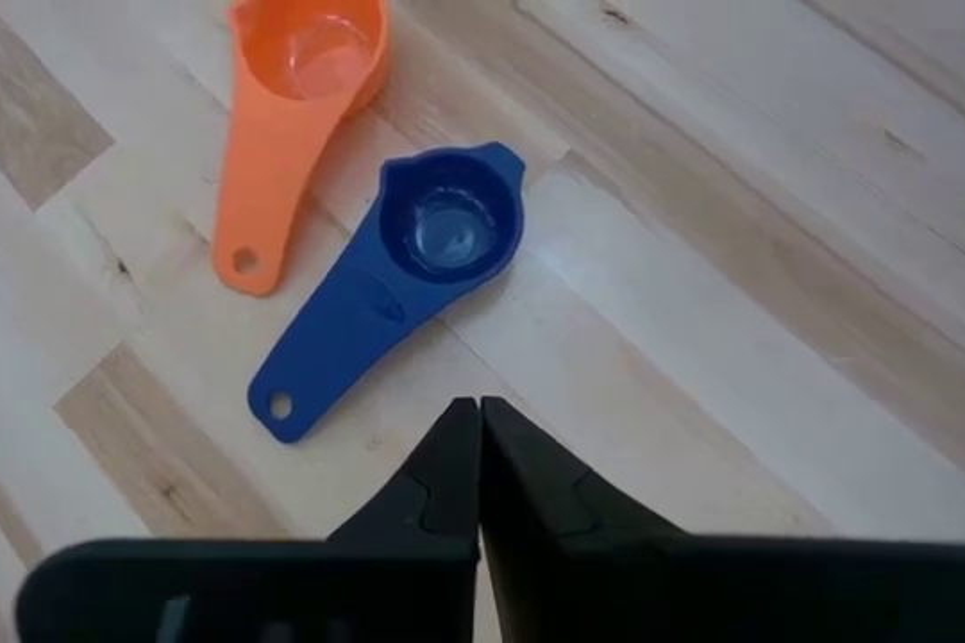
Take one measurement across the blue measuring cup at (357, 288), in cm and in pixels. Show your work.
Physical span ≈ 12.4 cm
Endpoints: (256, 374), (516, 156)
Span in the image = √((516 - 256)² + (374 - 156)²) = 339 px
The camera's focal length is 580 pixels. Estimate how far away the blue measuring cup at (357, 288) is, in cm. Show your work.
Depth = focal length · physical span / span in the image = 580 · 12.4 / 339 = 21.2 cm
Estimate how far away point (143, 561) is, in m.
0.033
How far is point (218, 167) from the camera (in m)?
0.244
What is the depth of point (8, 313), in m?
0.238
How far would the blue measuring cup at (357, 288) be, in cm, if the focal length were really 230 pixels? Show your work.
Depth = focal length · physical span / span in the image = 230 · 12.4 / 339 = 8.4 cm
